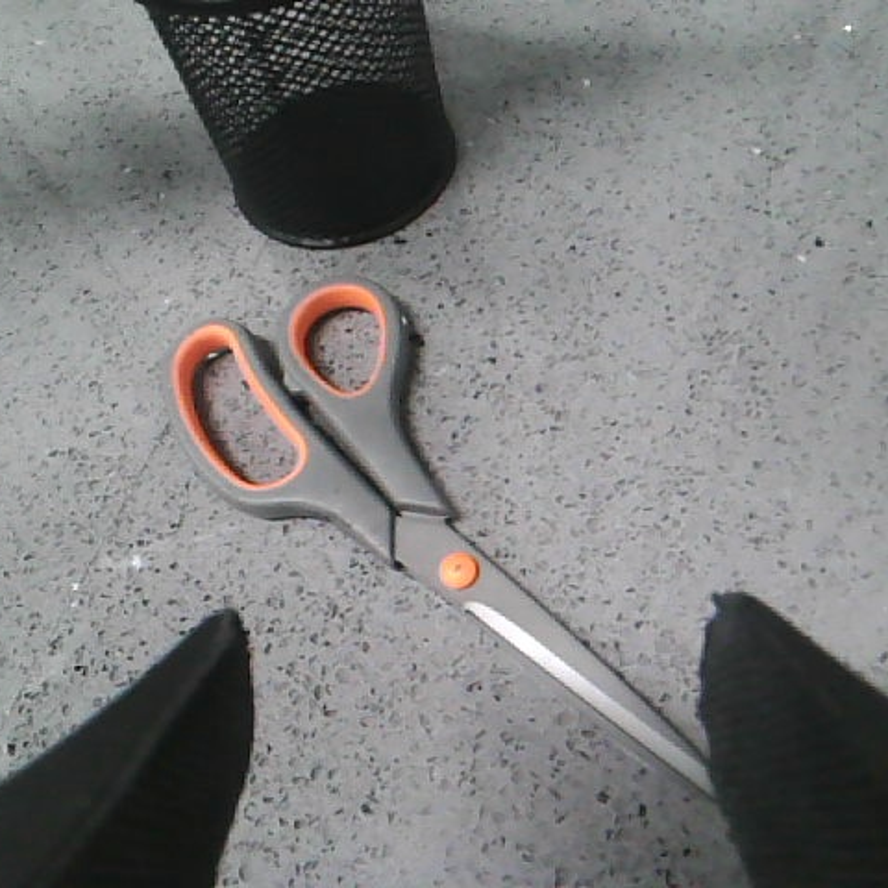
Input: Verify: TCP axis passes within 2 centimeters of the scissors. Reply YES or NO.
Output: NO
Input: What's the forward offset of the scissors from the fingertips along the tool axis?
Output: 13.5 centimeters
